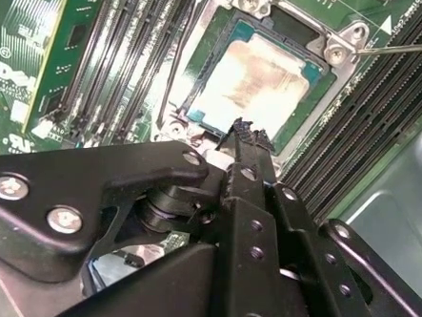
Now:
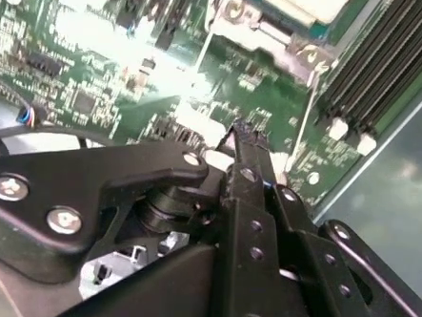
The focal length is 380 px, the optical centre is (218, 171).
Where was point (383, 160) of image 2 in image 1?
hidden
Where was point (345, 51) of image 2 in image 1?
[288, 159]
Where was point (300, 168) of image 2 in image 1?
hidden
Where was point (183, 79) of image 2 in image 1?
hidden
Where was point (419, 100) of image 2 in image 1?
[362, 201]
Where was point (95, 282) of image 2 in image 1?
out of view
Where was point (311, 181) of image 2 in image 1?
hidden
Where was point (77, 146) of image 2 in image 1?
hidden
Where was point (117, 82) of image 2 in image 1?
hidden
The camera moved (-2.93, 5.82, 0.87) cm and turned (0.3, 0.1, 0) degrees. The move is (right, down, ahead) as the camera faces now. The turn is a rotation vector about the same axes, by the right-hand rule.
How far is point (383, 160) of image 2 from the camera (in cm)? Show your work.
Match in image 1: hidden, so can't triangulate
Depth by eye: about 22.0 cm
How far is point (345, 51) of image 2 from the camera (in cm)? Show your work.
Match in image 1: (288, 159)
Lens distortion: small
Without the rotation = (288, 159) rotated by (-0.3, -0.1, 0) degrees = (287, 161)
Disparity in y = 161 - 51 = 110 px
Pixels from centre = 161 - 171 = -10 px
Depth = (focal length * move down - pixels from centre * move ahead) / disparity = (380 * 5.82 - (-10) * 0.87) / 110 = (2211.6 - (-8.7)) / 110 = 2220.3 / 110 = 20.2 cm
